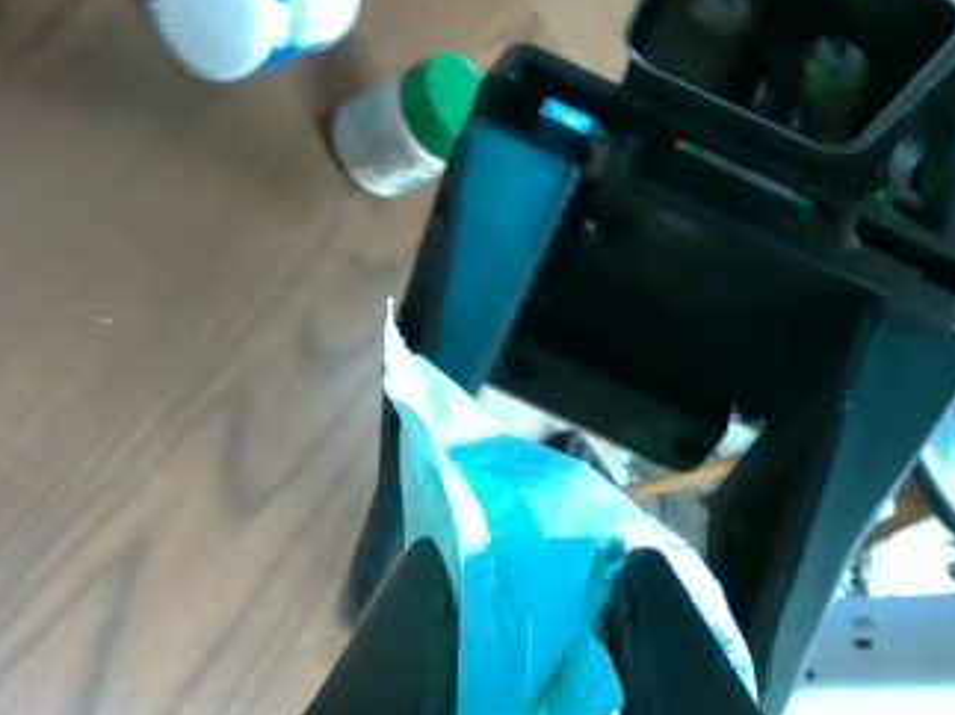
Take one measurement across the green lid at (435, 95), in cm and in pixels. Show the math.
Physical size ≈ 6.0 cm
Edge pixels: (415, 138), (457, 53)
Size in pixels = √((457 − 415)² + (138 − 53)²) = 95 px
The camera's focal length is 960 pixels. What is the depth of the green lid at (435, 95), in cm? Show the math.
Distance from the camera = focal length × physical size / size in pixels = 960 × 6.0 / 95 = 60.6 cm
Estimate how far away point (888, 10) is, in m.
0.13
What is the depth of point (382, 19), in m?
0.69
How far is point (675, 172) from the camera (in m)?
0.17
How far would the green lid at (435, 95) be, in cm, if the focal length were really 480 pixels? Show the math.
Distance from the camera = focal length × physical size / size in pixels = 480 × 6.0 / 95 = 30.3 cm
